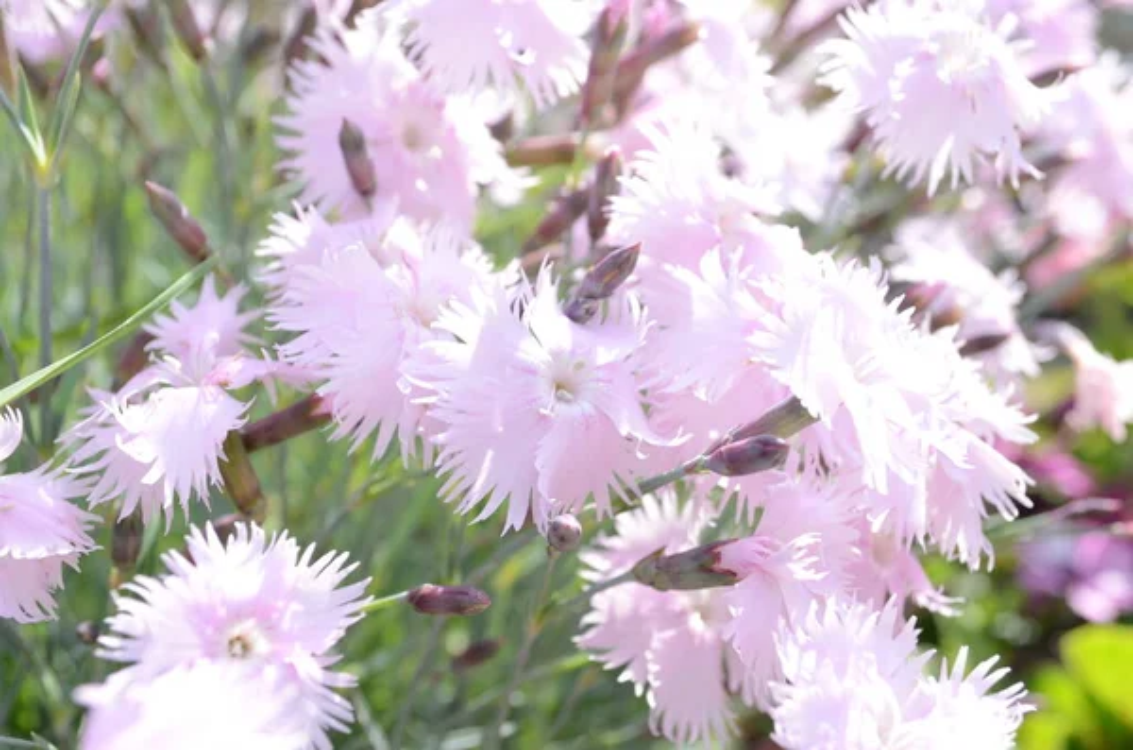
The pointed bud at (x=684, y=569) is roughly 5 mm across.
The distance separating the pointed bud at (x=684, y=569) and the pink carnation at (x=535, y=403) is roughly 32 mm.
Along the camera's viewing axis, the pink carnation at (x=535, y=403) is 273 mm out.
